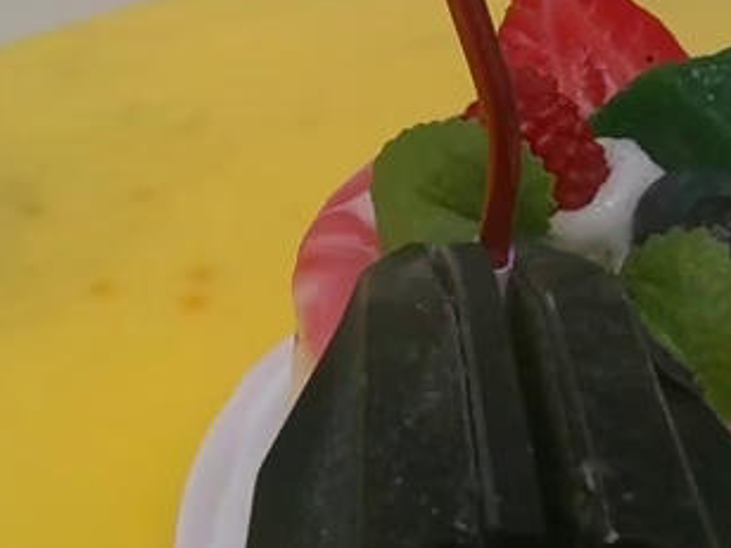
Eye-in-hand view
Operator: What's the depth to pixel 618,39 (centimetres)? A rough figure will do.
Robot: Somewhere near 12cm.
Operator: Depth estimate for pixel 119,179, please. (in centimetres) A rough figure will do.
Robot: It's about 27cm away.
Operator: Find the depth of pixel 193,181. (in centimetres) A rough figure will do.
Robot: Depth: 27cm.
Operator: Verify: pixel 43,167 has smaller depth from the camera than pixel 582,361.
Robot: no
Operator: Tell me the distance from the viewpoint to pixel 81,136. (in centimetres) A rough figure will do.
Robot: Maybe 29cm.
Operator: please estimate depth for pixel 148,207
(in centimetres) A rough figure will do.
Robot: About 26cm.
